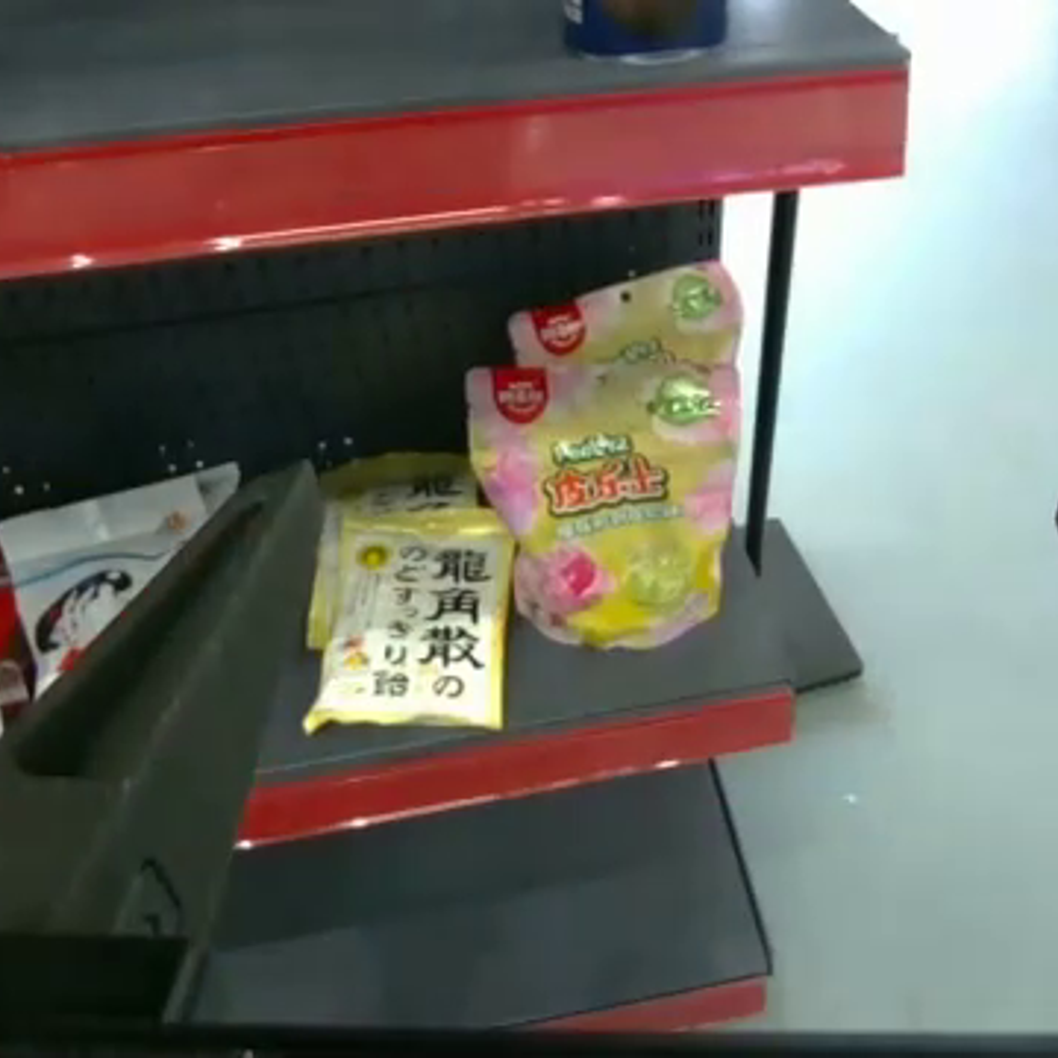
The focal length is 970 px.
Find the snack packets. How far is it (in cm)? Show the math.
Pixel: (424, 603)
Edge pixels: (337, 618), (507, 630)
Size in the image = √((507 − 337)² + (630 − 618)²) = 170 px
Physical size ≈ 12.2 cm
Depth = focal length × physical size ÷ size in the image = 970 × 12.2 ÷ 170 = 69.6 cm
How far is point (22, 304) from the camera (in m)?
0.681
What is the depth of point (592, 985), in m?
0.938
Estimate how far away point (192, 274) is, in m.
0.692
